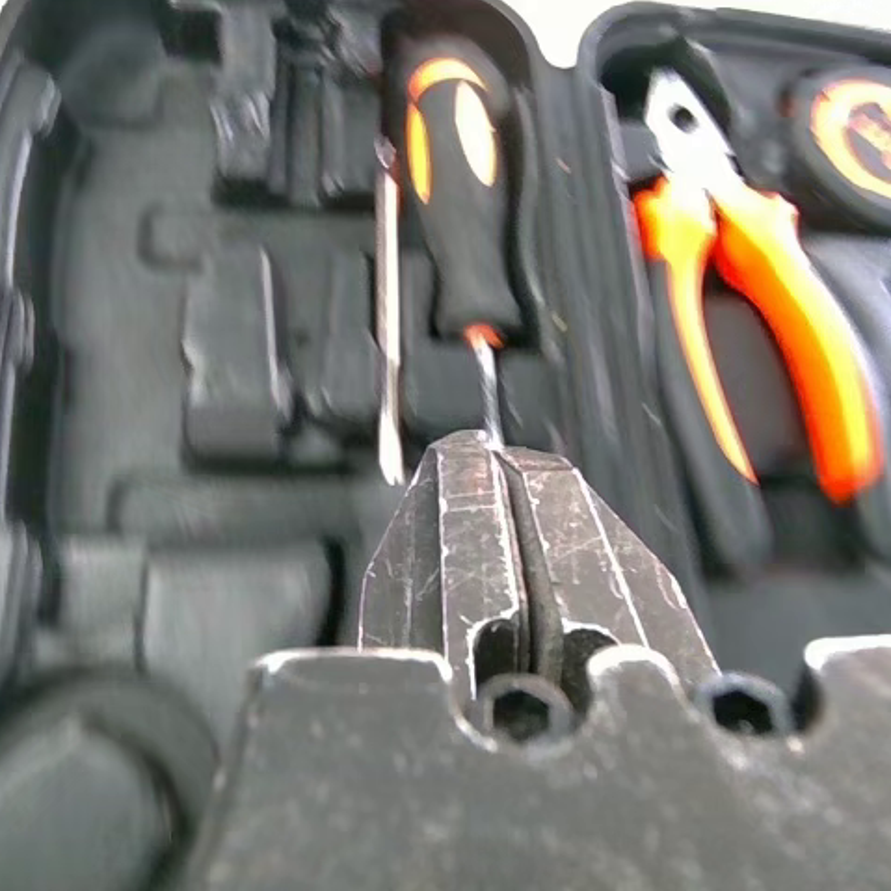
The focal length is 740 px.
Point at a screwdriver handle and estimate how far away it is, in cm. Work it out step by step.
Position in the image: (454, 90)
Edges: (408, 191), (507, 187)
Apparent size = √((507 − 408)² + (191 − 187)²) = 99 px
Physical size ≈ 2.4 cm
Depth = focal length × physical size / apparent size = 740 × 2.4 / 99 = 17.9 cm
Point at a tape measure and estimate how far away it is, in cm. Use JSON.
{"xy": [877, 142], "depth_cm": 21.0}
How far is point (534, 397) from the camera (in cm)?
16.2
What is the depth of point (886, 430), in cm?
16.9
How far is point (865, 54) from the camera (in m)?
0.23
